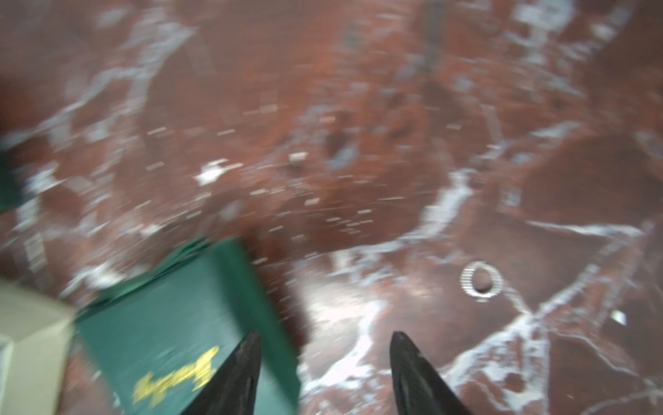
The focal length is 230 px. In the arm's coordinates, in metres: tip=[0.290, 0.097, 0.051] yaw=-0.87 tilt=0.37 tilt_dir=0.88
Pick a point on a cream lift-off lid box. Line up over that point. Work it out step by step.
Cream lift-off lid box: pixel (47, 320)
Going straight down, the gripper lands at: (329, 291)
Offset right in the image ≈ -0.186 m
Offset up in the image ≈ -0.025 m
Image right, in the arm's axes = (cos(yaw), sin(yaw)) = (cos(-0.87), sin(-0.87)) = (0.645, -0.764)
Image up, in the arm's axes = (-sin(yaw), cos(yaw)) = (0.764, 0.645)
Move = offset right × image right + offset up × image up = -0.186 × (0.645, -0.764) + (-0.025) × (0.764, 0.645) = (-0.139, 0.126) m
Target = tip + move = (0.290, 0.097) + (-0.139, 0.126) = (0.151, 0.223) m
Distance to move = √((-0.139)² + 0.126²) = 0.188 m
Lined up before moving (within 0.02 m)? 0.188 ≥ 0.02, so no
